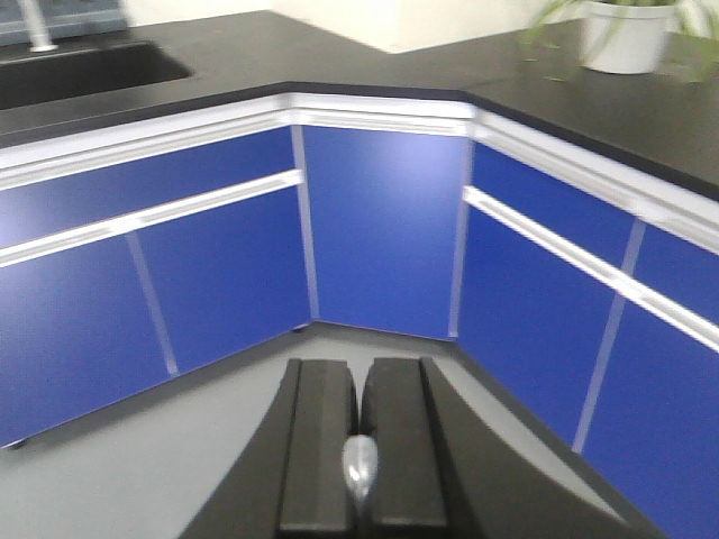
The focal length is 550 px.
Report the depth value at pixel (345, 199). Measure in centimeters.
128 centimeters
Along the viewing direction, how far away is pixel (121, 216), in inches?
44 inches
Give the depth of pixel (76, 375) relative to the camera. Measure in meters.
1.22 meters
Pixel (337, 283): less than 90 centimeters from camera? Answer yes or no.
no
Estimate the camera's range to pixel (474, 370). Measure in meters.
1.42 meters
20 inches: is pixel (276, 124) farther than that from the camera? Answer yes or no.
yes
